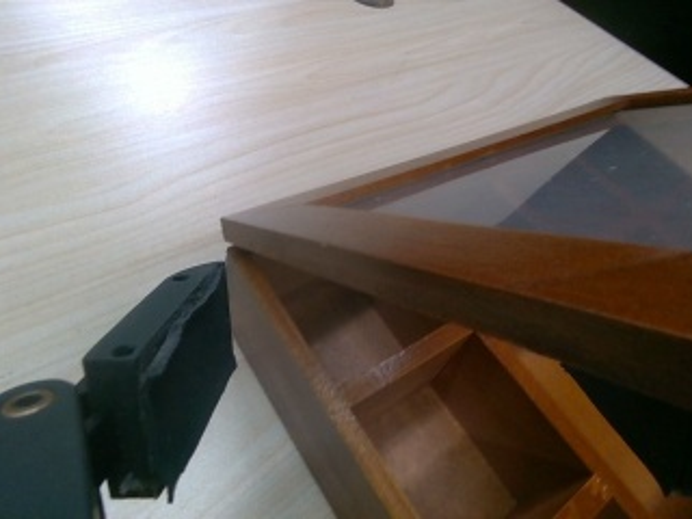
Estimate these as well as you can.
camera to the point at (403, 113) distance pls

13.1 in

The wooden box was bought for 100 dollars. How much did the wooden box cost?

The wooden box cost 100 dollars.

4 in: is the point at (44, 351) farther than that from the camera? (Y/N)

Y

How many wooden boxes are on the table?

Just one

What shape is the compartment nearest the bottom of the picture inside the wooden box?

Rectangular

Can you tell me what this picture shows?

A brown wooden box with divided compartments and a partly open lid with a clear panel sits on a light wood-grain table, with black gripper fingers beside it.

What's the range from the camera to the box wall at pixel (295, 366)?

5.2 in

